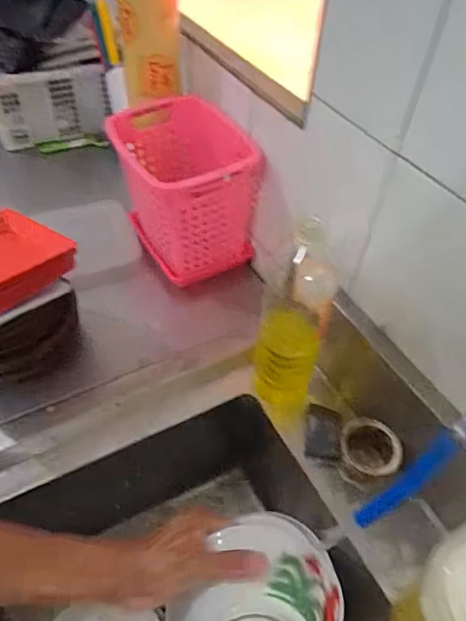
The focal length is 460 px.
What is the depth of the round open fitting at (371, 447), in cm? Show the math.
Edge pixels: (363, 416), (363, 485)
Physical size ≈ 9.0 cm
Size in pixels = 485 - 416 = 69 px
Depth = focal length · physical size / size in pixels = 460 · 9.0 / 69 = 60.0 cm
